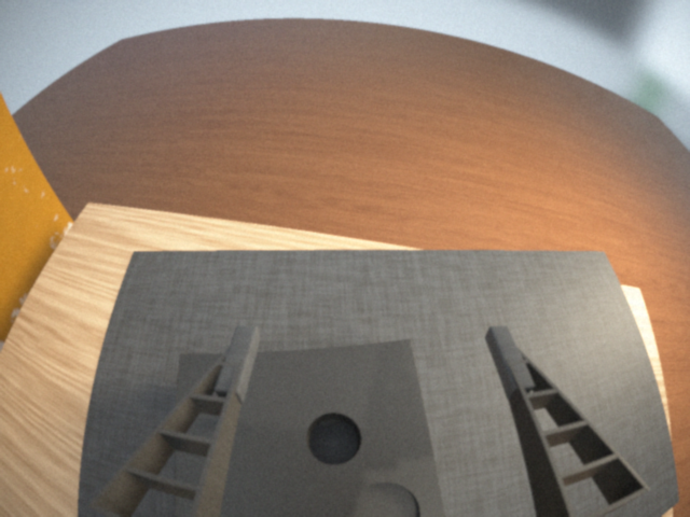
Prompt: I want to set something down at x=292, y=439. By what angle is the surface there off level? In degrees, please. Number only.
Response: 0

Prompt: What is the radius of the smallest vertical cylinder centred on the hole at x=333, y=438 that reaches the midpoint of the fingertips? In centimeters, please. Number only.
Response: 3.8

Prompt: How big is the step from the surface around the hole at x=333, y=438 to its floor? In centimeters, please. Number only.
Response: 3.0

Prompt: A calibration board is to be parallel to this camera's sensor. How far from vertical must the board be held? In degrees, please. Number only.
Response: 53

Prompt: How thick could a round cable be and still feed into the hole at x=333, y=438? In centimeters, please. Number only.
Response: 3.2

